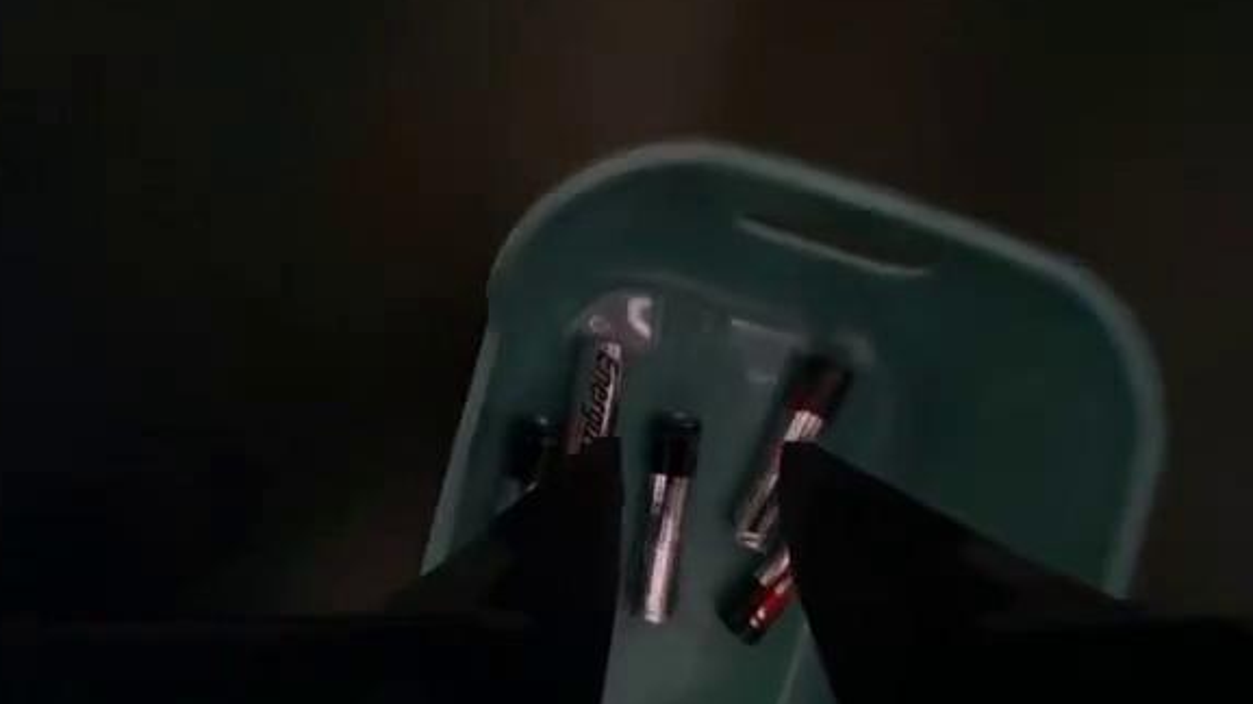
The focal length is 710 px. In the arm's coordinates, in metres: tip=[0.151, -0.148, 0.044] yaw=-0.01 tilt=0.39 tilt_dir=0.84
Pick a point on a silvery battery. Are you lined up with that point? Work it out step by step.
Silvery battery: at (600, 363)
Going straight down, the gripper lands at: (623, 422)
Error right in the image: about -0.005 m
Error up in the image: about 0.013 m
Image right, in the arm's axes = (cos(yaw), sin(yaw)) = (cos(-0.01), sin(-0.01)) = (1.000, -0.010)
Image up, in the arm's axes = (-sin(yaw), cos(yaw)) = (0.010, 1.000)
Move = error right * image right + error up * image up = -0.005 * (1.000, -0.010) + 0.013 * (0.010, 1.000) = (-0.005, 0.013) m
Goal = tip + move = (0.151, -0.148) + (-0.005, 0.013) = (0.146, -0.135) m
Length of the move = sqrt((-0.005)^2 + 0.013^2) = 0.014 m
Lined up (within 0.02 m)? 0.014 < 0.02, so yes
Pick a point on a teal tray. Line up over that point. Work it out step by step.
Teal tray: at (785, 257)
Going straight down, the gripper lands at: (623, 422)
Error right in the image: about 0.030 m
Error up in the image: about 0.035 m
Image right, in the arm's axes = (cos(yaw), sin(yaw)) = (cos(-0.01), sin(-0.01)) = (1.000, -0.010)
Image up, in the arm's axes = (-sin(yaw), cos(yaw)) = (0.010, 1.000)
Move = error right * image right + error up * image up = 0.030 * (1.000, -0.010) + 0.035 * (0.010, 1.000) = (0.030, 0.035) m
Goal = tip + move = (0.151, -0.148) + (0.030, 0.035) = (0.181, -0.113) m
Length of the move = sqrt(0.030^2 + 0.035^2) = 0.046 m
Already lined up (within 0.02 m)? 0.046 >= 0.02, so no
